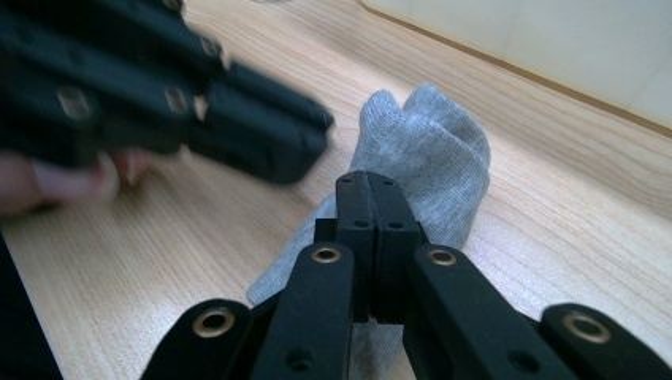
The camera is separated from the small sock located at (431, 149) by 8.5cm.
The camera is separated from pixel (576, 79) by 15.0cm.
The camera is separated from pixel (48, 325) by 12.4cm.
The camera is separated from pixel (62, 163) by 8.0cm.
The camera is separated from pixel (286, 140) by 10.2cm.
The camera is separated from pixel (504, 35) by 15.9cm.
